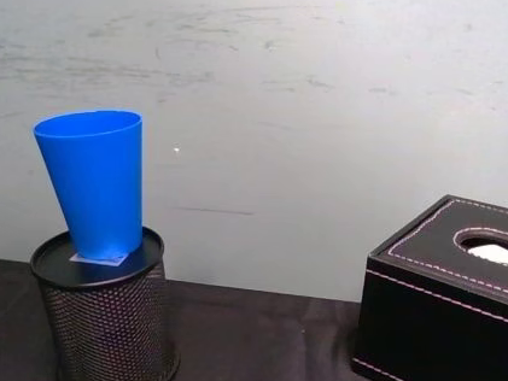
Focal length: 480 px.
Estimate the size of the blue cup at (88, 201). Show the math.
Physical size ≈ 9.2 cm
Edge pixels: (88, 112), (88, 258)
Size in the image = 258 - 112 = 146 px
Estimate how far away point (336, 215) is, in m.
0.657
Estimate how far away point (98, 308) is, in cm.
27.6
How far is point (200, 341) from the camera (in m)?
0.370
